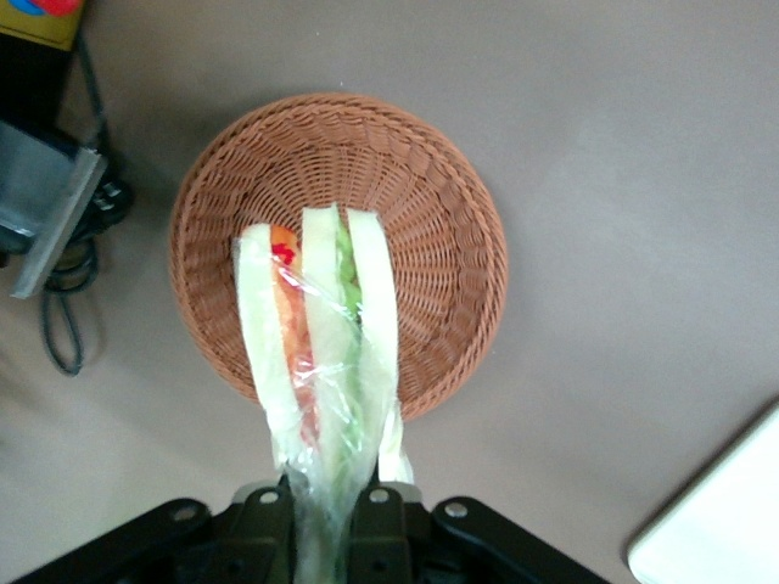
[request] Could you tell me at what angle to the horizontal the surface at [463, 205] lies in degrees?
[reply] 64 deg
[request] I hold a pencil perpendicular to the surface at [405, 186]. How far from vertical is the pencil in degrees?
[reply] 9 deg
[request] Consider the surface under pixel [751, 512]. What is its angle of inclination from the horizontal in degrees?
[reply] 1 deg
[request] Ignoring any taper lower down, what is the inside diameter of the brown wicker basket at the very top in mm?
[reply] 264 mm
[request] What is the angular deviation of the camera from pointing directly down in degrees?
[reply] 18 deg
